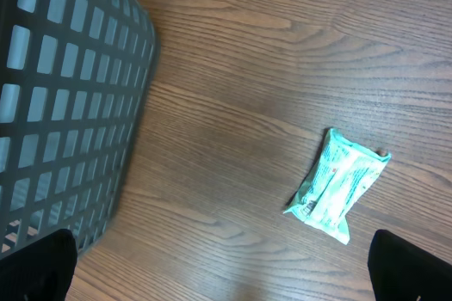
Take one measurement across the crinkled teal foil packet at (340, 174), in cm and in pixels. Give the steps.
Actual size ≈ 11.9 cm
Opposite edges: (314, 227), (356, 143)
Apparent size = √((356 − 314)² + (227 − 143)²) = 94 px
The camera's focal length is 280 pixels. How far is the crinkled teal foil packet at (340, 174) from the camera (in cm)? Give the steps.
Depth = focal length × actual size / apparent size = 280 × 11.9 / 94 = 35.4 cm
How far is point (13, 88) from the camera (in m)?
0.17
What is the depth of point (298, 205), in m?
0.36
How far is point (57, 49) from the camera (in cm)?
19.9
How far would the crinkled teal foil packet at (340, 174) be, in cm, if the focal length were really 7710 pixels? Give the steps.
Depth = focal length × actual size / apparent size = 7710 × 11.9 / 94 = 976.1 cm
